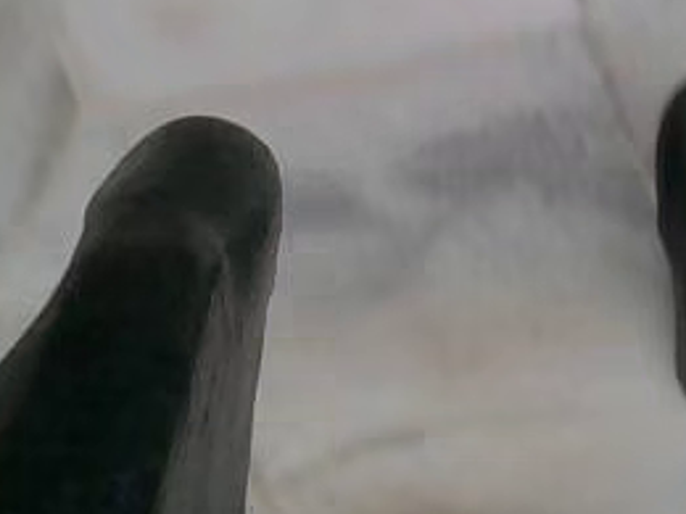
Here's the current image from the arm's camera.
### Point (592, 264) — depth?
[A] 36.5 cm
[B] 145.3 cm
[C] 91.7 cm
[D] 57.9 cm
D

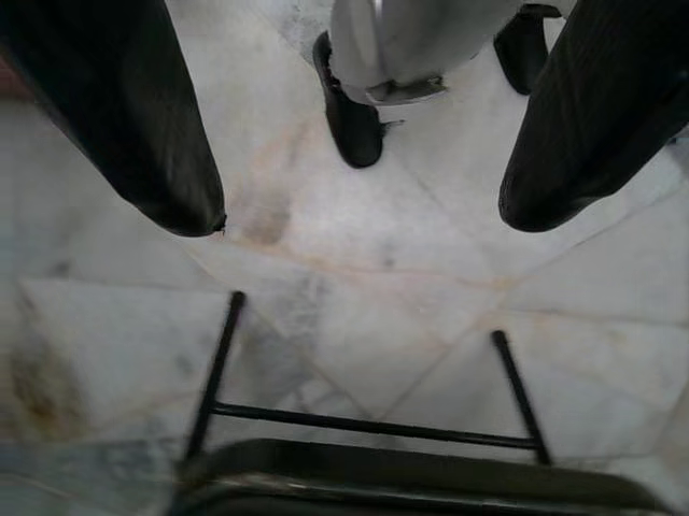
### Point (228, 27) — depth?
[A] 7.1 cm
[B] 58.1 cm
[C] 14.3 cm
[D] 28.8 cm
B

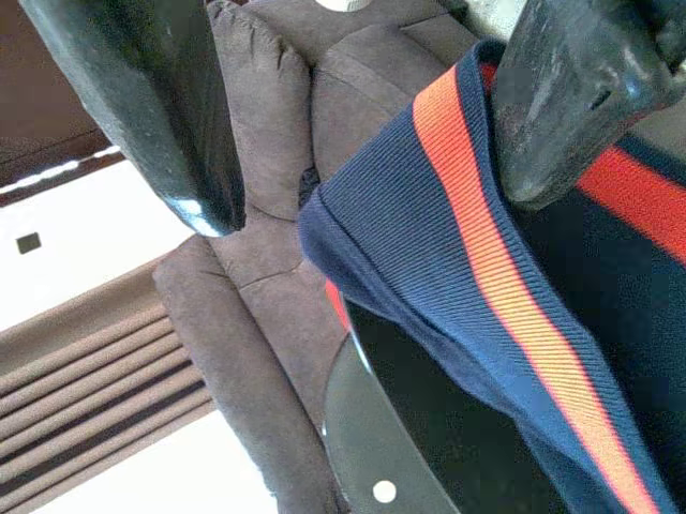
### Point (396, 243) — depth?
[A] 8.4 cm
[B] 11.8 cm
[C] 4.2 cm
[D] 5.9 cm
B

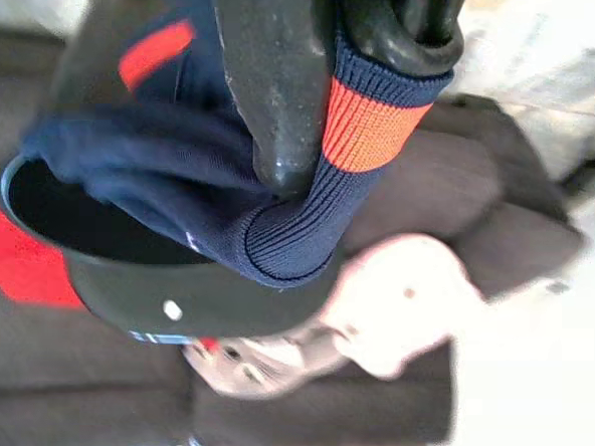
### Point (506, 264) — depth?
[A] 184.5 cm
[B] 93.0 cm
B

